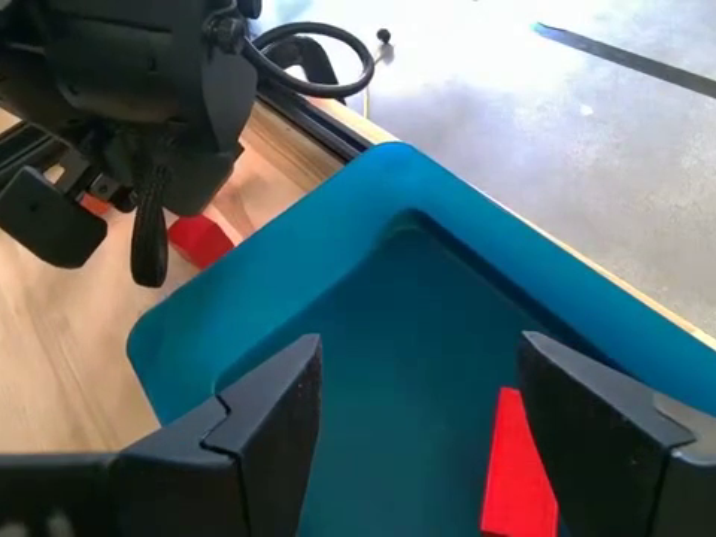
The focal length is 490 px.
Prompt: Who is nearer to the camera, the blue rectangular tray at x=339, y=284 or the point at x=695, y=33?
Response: The blue rectangular tray at x=339, y=284

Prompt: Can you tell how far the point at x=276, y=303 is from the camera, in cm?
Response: Approx. 30.1 cm

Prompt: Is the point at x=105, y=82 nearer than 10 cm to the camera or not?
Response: No

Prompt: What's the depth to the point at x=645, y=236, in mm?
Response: Approx. 1227 mm

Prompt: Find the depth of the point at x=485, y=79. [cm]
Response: Approx. 173.7 cm

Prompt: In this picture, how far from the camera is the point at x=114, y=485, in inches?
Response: Approx. 1.4 in

